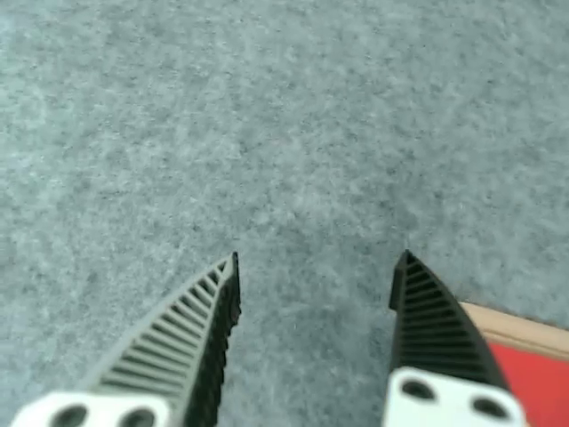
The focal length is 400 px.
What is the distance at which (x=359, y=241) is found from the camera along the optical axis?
203 millimetres

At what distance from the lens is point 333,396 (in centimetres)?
18.1

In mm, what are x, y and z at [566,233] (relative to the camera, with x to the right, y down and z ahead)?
(156, 11, 223)

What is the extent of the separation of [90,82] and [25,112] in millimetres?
34

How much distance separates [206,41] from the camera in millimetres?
221

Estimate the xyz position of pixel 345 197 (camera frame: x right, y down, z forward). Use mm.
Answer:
(32, -8, 208)

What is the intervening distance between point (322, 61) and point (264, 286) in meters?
0.131

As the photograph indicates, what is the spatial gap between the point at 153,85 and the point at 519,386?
0.233m

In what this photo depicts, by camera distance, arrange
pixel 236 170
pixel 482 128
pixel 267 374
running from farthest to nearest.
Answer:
pixel 482 128
pixel 236 170
pixel 267 374

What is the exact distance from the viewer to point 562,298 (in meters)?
0.212

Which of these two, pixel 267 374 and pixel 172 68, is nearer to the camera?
pixel 267 374

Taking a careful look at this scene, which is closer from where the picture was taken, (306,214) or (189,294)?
(189,294)

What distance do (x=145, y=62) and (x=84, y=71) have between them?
0.030m

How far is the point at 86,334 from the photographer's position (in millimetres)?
173

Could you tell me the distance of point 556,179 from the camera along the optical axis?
0.231 meters

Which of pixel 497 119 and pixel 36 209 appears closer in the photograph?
pixel 36 209

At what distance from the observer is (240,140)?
0.677 ft

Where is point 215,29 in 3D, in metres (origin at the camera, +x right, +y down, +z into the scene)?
(-0.038, -0.102, 0.224)

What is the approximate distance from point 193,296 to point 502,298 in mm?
169

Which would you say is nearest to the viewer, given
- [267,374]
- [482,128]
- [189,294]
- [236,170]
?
[189,294]

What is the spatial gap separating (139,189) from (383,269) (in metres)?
0.125

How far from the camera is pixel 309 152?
0.212 meters

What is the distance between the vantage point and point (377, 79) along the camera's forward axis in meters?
0.231
